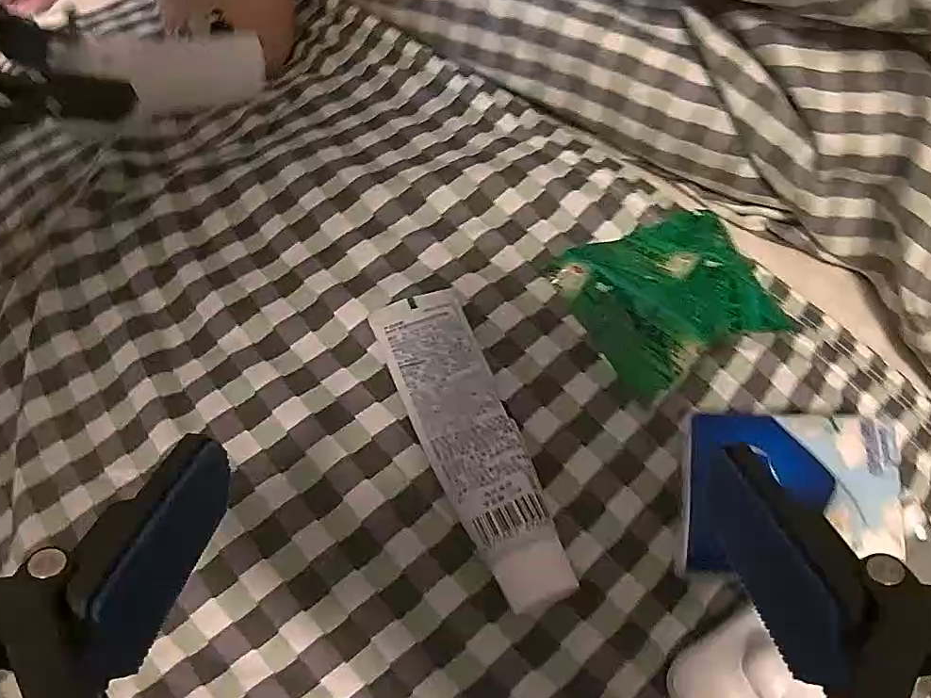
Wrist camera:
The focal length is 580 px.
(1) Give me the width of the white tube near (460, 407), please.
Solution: ~2.8 cm
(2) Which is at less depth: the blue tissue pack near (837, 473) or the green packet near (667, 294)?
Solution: the blue tissue pack
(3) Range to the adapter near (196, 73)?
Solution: ~21.8 cm
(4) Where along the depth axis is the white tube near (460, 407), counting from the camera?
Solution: ~18.0 cm
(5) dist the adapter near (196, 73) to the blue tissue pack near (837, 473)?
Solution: ~27.8 cm
